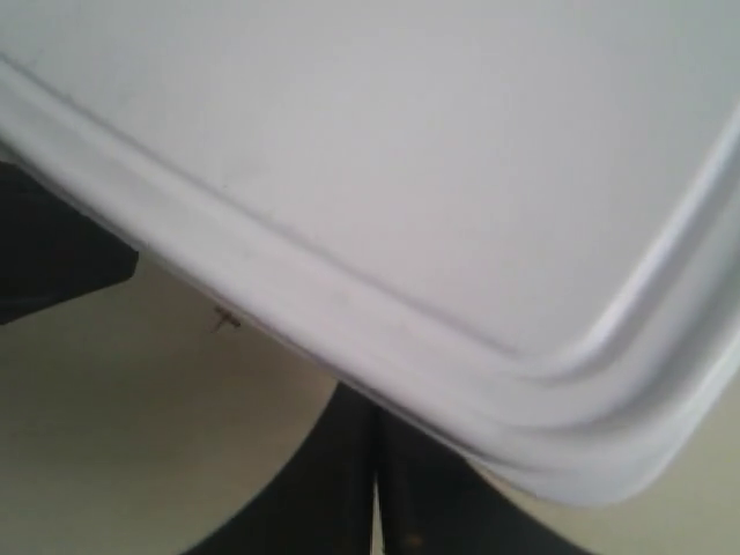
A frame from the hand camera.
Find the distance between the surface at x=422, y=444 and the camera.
87 millimeters

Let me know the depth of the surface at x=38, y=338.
182 millimeters

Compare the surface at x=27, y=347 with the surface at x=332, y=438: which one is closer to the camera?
The surface at x=332, y=438

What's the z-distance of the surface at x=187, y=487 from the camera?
157 millimeters

